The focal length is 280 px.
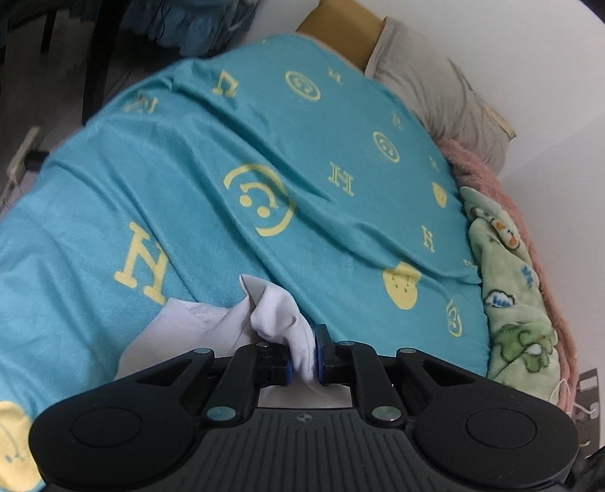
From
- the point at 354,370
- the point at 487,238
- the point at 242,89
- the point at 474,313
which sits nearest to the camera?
the point at 354,370

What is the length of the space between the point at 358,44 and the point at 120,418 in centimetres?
98.4

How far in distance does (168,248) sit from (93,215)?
0.219ft

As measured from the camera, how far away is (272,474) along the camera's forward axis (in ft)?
0.134

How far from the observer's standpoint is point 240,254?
0.222 metres

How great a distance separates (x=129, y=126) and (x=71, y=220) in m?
0.112

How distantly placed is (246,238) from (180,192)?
0.228ft

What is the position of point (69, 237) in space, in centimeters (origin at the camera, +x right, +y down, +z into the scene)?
(-16.7, -1.6, 14.6)

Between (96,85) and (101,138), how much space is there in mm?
523

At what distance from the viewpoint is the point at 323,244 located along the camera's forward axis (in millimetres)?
285

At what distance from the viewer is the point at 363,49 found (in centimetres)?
68.9

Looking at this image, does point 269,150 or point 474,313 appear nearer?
point 269,150

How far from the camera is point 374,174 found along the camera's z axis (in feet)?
1.410

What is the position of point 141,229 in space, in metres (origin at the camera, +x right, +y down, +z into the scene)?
(-0.120, -0.023, 0.181)

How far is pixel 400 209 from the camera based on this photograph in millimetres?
435

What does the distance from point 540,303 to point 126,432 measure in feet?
2.621

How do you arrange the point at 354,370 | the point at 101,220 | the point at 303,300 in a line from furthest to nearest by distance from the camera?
the point at 303,300
the point at 101,220
the point at 354,370

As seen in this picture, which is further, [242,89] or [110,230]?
[242,89]

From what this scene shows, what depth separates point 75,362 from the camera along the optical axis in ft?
0.390

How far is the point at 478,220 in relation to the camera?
2.045ft

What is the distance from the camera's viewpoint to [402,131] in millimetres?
625

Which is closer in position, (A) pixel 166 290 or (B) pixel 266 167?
(A) pixel 166 290

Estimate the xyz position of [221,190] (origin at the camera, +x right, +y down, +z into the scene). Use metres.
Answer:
(-0.071, -0.059, 0.224)
